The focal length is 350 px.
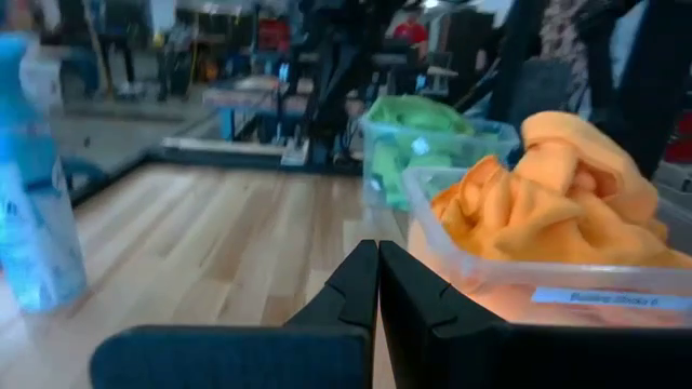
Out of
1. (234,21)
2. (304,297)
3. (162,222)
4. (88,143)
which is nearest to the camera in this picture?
(304,297)

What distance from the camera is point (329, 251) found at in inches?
18.94

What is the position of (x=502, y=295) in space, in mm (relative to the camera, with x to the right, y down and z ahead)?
(100, 64, 228)

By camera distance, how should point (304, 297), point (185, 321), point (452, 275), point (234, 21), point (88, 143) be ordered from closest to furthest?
point (452, 275) < point (185, 321) < point (304, 297) < point (88, 143) < point (234, 21)

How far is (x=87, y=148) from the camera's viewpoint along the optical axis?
9.167ft

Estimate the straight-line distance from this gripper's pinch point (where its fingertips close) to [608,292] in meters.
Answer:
0.198

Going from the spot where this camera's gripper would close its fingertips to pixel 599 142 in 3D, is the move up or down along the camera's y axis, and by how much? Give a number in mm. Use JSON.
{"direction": "up", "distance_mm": 68}

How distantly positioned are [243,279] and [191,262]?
3.01 inches

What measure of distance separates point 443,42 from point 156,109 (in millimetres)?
3227

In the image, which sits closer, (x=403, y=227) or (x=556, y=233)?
(x=556, y=233)

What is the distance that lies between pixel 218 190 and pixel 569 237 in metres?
0.551

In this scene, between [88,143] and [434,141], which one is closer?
[434,141]

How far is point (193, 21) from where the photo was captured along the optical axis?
12.231 feet

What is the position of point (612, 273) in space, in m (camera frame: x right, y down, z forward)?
(0.160, 0.046, 0.210)

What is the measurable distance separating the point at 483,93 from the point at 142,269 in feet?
2.234

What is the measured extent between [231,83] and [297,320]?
2151 mm

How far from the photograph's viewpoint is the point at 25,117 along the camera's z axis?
0.941ft

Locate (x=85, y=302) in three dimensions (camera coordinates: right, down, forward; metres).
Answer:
(-0.269, 0.107, 0.355)

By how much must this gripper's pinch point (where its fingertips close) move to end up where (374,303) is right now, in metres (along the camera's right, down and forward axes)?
(-0.005, 0.001, -0.043)

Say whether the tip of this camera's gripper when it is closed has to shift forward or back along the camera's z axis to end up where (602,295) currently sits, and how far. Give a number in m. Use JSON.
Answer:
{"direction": "forward", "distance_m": 0.114}

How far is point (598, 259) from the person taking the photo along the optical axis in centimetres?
23.1

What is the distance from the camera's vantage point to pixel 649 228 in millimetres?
288

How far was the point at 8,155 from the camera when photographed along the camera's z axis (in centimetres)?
28.0

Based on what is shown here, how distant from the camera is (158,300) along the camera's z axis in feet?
1.204

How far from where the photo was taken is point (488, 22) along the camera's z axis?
3127 millimetres

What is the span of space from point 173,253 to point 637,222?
1.613ft

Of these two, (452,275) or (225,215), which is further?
(225,215)
